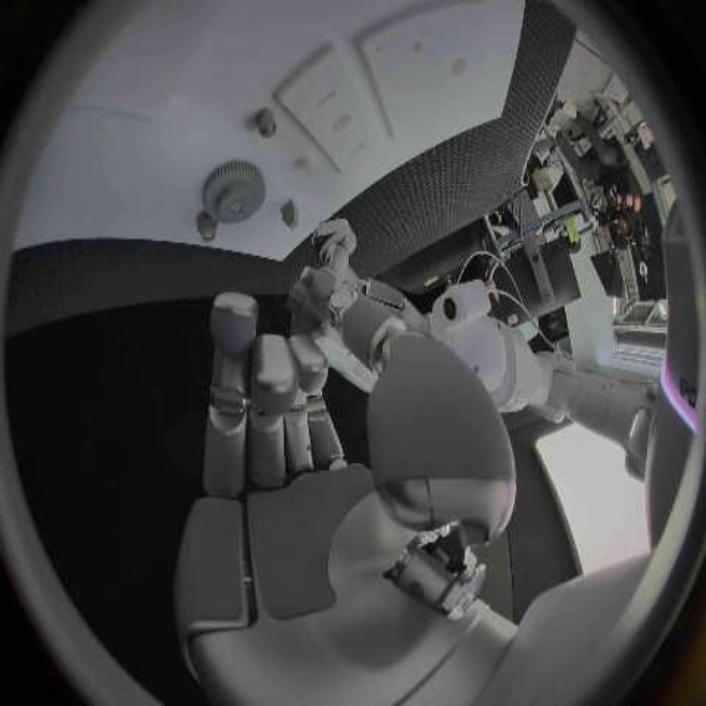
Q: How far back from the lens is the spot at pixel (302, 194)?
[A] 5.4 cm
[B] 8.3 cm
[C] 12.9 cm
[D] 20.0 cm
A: D
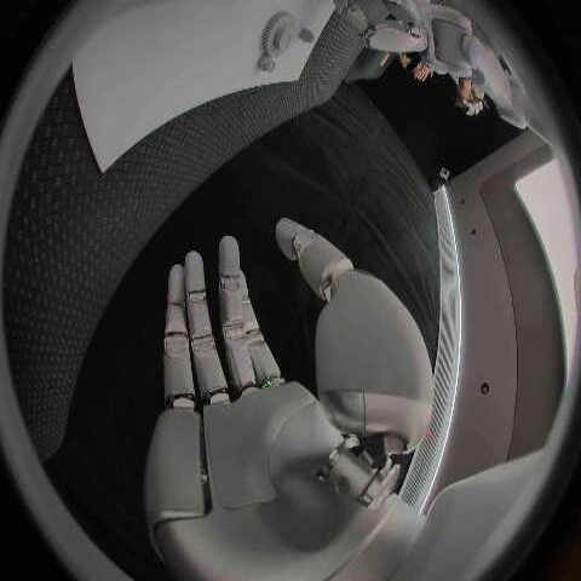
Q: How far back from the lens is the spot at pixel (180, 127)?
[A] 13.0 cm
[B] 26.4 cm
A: A
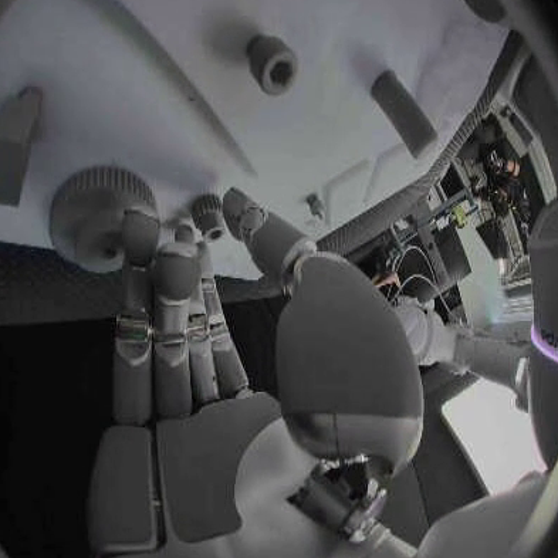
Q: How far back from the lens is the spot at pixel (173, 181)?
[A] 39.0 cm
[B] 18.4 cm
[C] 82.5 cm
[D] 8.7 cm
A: D
